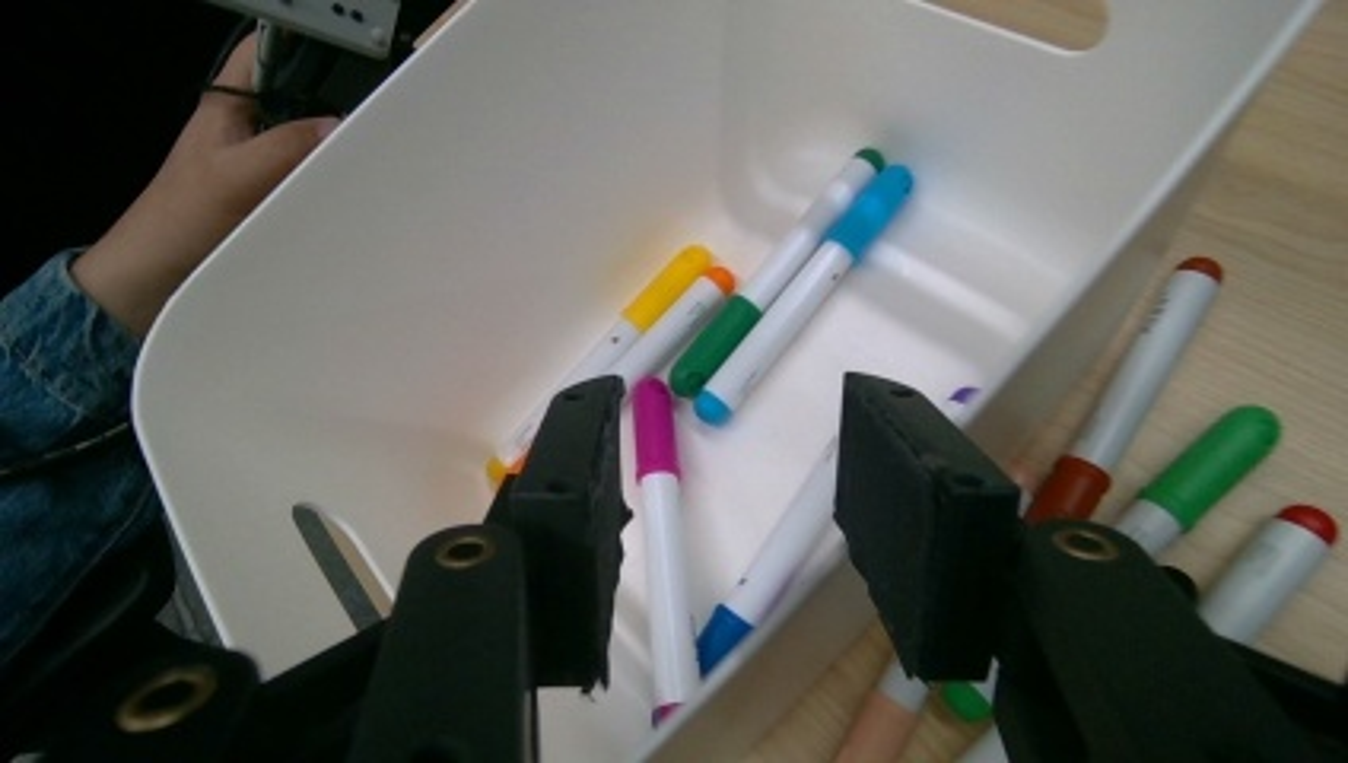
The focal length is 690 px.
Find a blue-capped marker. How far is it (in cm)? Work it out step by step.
Location: (882, 198)
Opposite edges: (701, 418), (905, 170)
Span in pixels = √((905 − 701)² + (418 − 170)²) = 321 px
Actual span ≈ 13.0 cm
Distance from the camera = focal length × actual span / span in pixels = 690 × 13.0 / 321 = 27.9 cm
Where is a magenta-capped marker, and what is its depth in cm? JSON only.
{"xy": [653, 402], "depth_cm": 28.0}
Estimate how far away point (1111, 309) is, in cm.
18.6
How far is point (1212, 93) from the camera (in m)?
0.17
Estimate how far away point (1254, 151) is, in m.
0.26
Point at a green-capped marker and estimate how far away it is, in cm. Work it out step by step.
Location: (732, 325)
Opposite edges: (674, 391), (877, 151)
Span in pixels = √((877 − 674)² + (391 − 151)²) = 314 px
Actual span ≈ 13.2 cm
Distance from the camera = focal length × actual span / span in pixels = 690 × 13.2 / 314 = 29.0 cm
